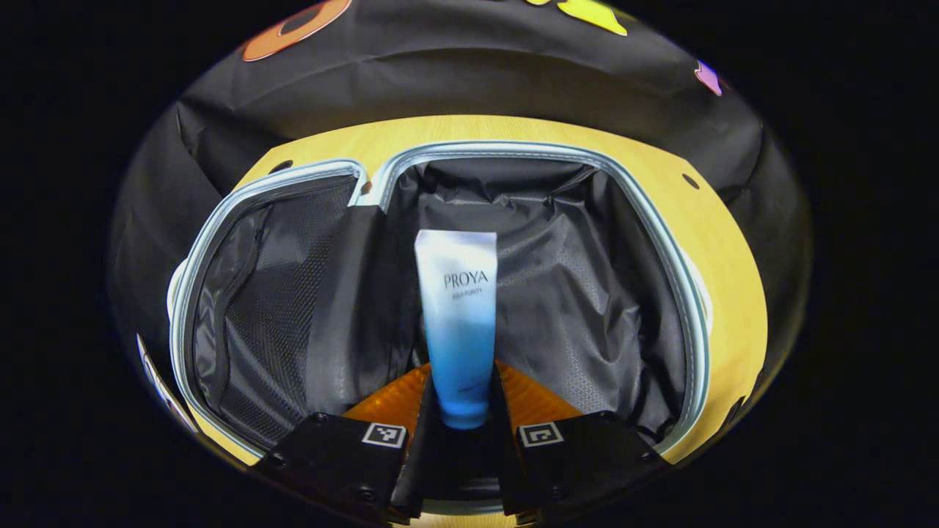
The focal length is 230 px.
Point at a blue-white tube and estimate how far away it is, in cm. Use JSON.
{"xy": [451, 292], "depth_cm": 8.4}
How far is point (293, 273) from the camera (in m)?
0.145
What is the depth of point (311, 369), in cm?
9.2
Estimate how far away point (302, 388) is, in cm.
10.2
